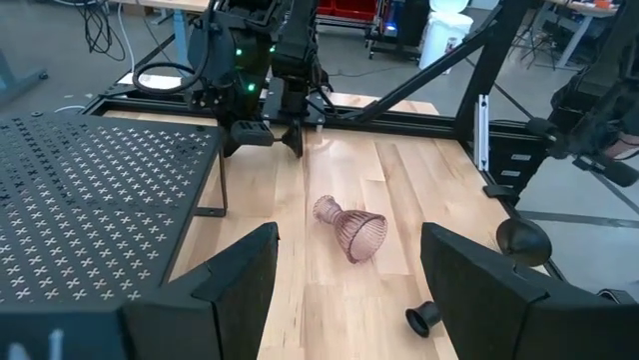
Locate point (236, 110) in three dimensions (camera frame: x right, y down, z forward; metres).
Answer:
(-0.120, -0.100, 0.449)

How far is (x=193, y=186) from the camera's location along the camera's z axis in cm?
28.0

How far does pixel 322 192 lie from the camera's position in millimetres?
507

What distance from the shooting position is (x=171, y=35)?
3.19 metres

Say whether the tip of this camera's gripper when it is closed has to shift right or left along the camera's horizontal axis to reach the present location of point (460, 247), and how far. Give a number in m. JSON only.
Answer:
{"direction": "right", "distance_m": 0.026}

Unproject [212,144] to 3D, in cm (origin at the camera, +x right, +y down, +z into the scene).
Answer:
(-11.4, -4.0, 33.6)

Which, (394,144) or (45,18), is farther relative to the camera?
(45,18)

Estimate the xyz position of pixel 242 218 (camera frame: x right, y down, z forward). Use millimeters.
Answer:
(-110, 49, 444)

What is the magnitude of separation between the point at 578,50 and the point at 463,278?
561.7cm

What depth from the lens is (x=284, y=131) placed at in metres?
0.63

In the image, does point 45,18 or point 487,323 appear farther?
point 45,18

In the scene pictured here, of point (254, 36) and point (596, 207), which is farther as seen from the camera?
point (596, 207)

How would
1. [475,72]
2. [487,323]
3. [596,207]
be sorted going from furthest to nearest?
[596,207] → [475,72] → [487,323]

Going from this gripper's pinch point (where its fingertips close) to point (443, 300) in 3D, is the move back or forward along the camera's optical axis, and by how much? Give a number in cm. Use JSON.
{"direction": "back", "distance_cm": 2.0}

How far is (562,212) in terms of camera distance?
1.87m

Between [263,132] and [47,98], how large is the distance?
2572 mm

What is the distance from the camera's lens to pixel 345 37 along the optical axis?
4.13 metres

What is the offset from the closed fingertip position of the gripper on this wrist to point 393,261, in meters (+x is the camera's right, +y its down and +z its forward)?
(0.083, 0.083, 0.309)

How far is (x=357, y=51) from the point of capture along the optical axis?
3.76 meters

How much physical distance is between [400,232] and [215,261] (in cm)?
41.3

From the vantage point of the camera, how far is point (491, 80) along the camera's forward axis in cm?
61.4

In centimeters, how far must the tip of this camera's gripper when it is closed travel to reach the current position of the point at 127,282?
17.0

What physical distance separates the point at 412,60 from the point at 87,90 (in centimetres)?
319.0

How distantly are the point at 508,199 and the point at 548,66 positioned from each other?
474.1 centimetres

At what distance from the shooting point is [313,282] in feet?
1.24

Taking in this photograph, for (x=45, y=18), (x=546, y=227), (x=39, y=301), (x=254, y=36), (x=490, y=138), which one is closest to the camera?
(x=39, y=301)

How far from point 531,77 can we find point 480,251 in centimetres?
462.3
